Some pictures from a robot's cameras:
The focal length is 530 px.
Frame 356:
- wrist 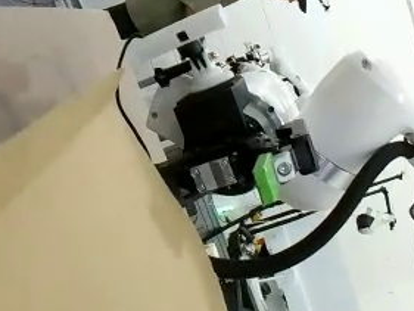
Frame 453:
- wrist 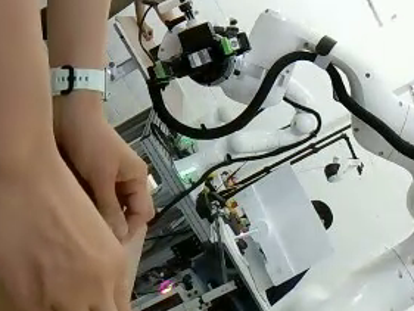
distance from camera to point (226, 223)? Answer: 2722 mm.
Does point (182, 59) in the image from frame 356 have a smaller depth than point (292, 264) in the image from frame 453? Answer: Yep.
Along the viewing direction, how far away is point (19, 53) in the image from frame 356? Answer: 367 mm.
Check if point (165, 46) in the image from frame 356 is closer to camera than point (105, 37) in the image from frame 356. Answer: Yep.
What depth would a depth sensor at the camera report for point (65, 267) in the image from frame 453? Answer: 298 mm.
